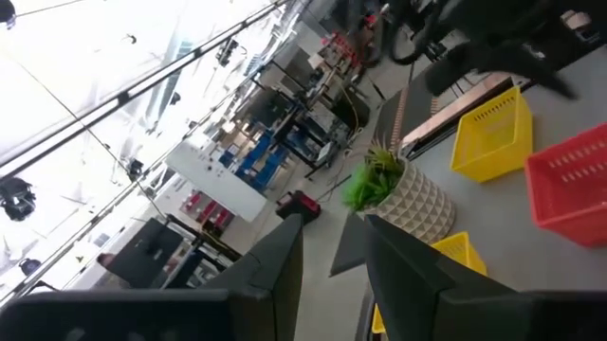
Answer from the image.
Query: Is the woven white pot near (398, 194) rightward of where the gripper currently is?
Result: yes
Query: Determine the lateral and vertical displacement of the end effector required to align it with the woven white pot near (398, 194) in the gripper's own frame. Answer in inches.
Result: right 5.3 in and down 5.5 in
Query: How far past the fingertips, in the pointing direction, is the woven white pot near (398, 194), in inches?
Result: 13.6 in
